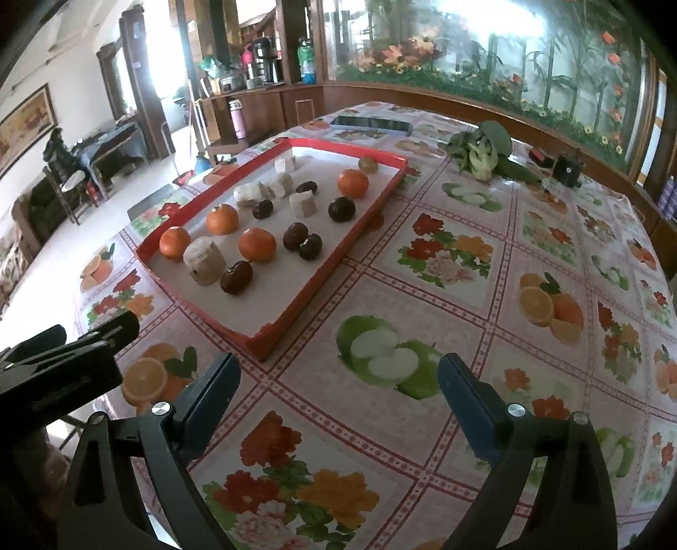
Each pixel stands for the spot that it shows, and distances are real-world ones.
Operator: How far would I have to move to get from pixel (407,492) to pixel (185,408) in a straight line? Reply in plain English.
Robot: roughly 12.8 cm
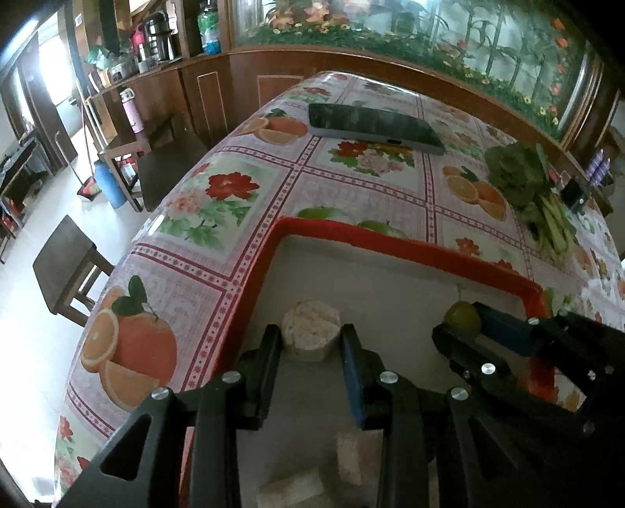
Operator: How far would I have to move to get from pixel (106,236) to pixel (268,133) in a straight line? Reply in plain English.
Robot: roughly 141.3 cm
